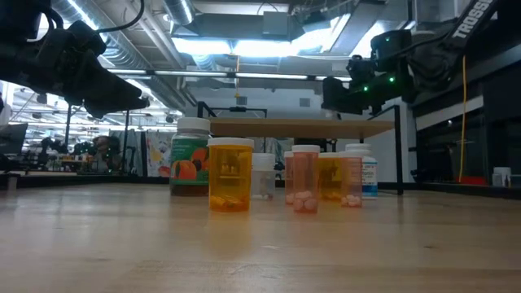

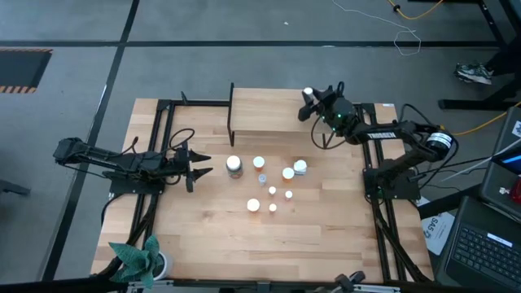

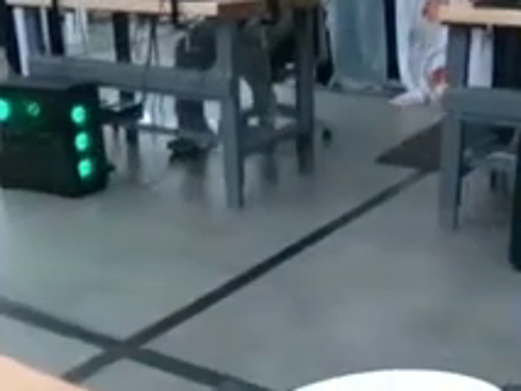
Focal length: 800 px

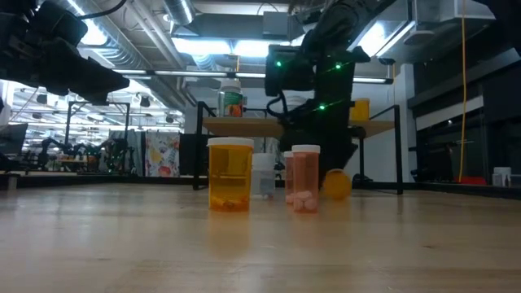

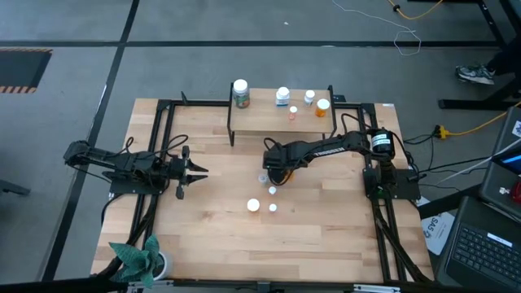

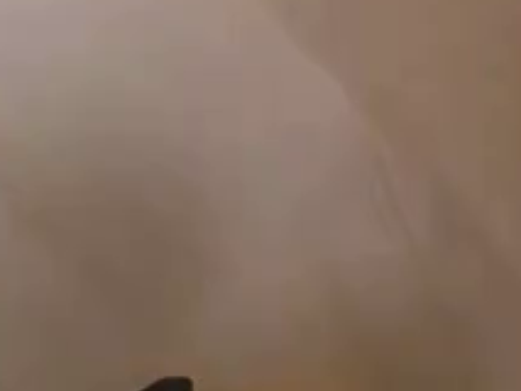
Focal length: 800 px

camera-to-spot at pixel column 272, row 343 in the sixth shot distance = 0.12m
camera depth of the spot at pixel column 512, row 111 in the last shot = 0.13m
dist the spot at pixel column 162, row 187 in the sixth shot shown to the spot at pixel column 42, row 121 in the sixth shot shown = 0.02m
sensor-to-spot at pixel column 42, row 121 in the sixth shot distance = 0.11m
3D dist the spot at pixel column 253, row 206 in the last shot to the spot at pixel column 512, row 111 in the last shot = 0.04m
